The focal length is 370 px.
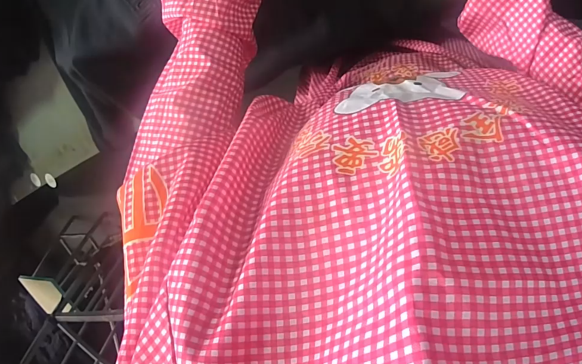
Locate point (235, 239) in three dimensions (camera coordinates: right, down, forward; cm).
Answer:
(-3.4, 3.5, 21.8)

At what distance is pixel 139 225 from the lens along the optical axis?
0.853 ft

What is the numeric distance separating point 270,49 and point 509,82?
326 mm

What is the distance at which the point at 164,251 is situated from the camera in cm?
22.2

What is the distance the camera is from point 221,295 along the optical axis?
0.19 meters

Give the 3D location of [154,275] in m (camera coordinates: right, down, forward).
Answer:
(-0.085, 0.059, 0.211)

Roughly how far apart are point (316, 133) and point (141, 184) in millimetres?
145

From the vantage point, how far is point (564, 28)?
0.788 feet

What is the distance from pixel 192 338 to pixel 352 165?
0.13 metres

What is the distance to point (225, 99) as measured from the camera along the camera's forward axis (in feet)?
1.07

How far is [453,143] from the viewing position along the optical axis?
18.2cm

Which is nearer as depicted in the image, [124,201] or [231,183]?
[231,183]

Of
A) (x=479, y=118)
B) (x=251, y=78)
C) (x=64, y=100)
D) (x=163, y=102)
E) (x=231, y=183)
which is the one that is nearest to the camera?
(x=479, y=118)

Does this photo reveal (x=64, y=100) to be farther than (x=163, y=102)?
Yes

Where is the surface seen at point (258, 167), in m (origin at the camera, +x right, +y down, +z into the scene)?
(-0.024, -0.011, 0.272)

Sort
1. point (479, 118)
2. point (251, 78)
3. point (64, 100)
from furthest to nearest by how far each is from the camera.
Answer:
point (64, 100)
point (251, 78)
point (479, 118)

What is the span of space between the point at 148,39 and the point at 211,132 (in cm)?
23.1

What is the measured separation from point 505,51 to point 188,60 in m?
0.30

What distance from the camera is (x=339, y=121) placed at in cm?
23.6

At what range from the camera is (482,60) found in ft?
1.41

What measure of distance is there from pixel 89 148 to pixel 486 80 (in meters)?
0.73

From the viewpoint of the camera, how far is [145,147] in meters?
0.32

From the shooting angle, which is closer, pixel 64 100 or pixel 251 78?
pixel 251 78
